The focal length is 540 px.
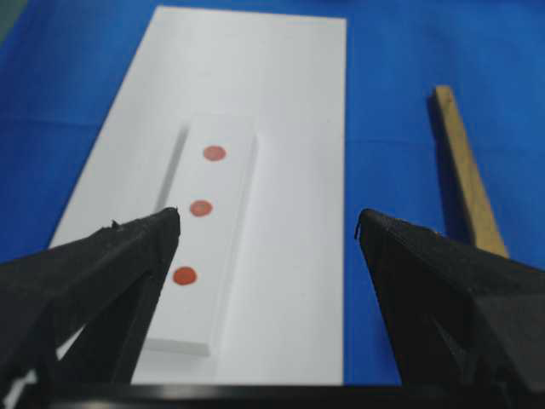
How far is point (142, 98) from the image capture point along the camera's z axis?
0.540 meters

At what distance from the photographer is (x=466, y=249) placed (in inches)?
4.66

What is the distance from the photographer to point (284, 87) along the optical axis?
0.552 meters

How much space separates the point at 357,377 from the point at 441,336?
245mm

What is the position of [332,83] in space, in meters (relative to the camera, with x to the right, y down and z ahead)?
(0.071, -0.122, 0.558)

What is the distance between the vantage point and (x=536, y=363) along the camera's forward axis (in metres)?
0.087

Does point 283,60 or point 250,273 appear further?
point 283,60

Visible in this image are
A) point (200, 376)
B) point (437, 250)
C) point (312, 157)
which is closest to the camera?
point (437, 250)

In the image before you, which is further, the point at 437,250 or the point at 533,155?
the point at 533,155

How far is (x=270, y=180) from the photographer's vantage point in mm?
470

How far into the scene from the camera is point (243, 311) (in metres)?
0.388

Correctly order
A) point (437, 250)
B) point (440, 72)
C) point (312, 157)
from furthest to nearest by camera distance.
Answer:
point (440, 72), point (312, 157), point (437, 250)

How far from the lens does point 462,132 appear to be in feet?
1.634

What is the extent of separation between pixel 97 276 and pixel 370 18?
60.5cm

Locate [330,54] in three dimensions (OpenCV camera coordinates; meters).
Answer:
(0.074, -0.160, 0.591)

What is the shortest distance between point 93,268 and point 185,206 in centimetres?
32.2

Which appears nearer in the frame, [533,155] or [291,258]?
[291,258]

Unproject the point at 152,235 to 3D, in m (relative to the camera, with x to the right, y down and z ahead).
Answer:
(-0.029, 0.009, 0.140)

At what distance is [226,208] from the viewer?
42.8cm

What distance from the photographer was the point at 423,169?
0.484 metres

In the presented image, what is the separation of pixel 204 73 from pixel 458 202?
285 millimetres

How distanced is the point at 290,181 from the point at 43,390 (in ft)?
1.277

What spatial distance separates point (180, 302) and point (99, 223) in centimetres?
11.3
